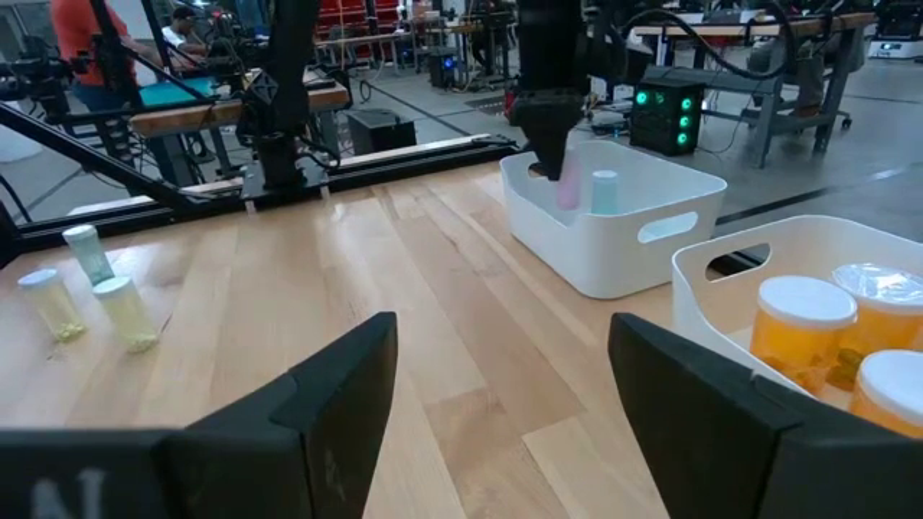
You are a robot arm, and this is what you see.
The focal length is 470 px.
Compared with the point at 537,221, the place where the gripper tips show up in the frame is lower.
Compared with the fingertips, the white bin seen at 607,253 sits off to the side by 0.11 meters to the right.
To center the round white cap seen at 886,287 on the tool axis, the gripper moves 0.23 meters to the right and 0.05 meters down.
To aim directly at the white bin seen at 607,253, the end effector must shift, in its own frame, down.
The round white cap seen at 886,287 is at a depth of 0.26 meters.
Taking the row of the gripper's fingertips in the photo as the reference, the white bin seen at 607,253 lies above it.
